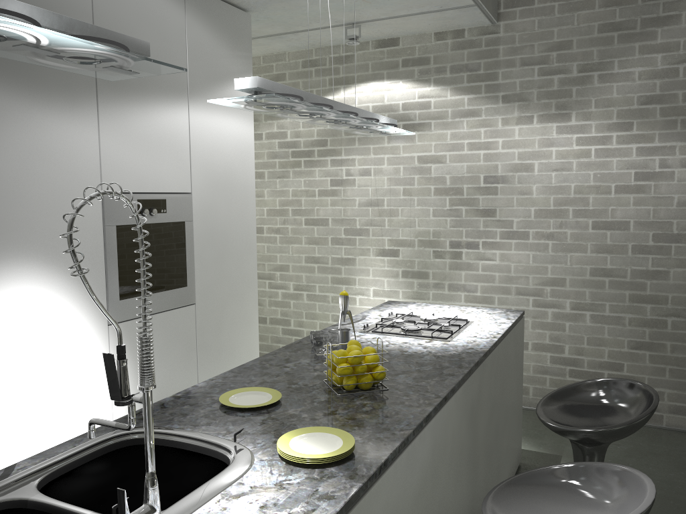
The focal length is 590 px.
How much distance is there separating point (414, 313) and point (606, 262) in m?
1.71

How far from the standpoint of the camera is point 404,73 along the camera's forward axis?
489 centimetres

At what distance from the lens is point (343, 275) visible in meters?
5.32

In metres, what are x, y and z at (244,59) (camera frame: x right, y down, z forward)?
(-0.69, -1.38, 4.16)

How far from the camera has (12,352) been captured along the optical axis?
266 centimetres

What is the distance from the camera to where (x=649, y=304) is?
4263mm

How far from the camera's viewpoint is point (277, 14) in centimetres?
427

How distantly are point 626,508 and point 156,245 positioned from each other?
2710 millimetres

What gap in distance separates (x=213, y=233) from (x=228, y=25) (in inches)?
54.9

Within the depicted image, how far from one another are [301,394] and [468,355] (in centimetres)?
87

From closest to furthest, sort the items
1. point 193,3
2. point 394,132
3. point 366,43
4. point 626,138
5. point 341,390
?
point 341,390 → point 394,132 → point 193,3 → point 626,138 → point 366,43

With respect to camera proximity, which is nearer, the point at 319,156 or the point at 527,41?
the point at 527,41

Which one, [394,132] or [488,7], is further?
[488,7]

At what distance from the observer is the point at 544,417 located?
2.35m

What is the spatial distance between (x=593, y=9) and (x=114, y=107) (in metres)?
3.34

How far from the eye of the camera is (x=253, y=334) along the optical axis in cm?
437

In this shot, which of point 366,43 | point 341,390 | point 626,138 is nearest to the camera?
point 341,390

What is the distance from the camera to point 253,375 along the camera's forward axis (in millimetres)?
2380

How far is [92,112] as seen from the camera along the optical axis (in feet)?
9.87

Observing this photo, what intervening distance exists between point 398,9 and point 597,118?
1630mm

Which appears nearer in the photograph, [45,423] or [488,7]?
[45,423]

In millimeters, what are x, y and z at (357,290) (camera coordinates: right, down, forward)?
(128, 294, 5267)

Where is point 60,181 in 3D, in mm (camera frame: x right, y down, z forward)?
(-1356, -362, 2853)
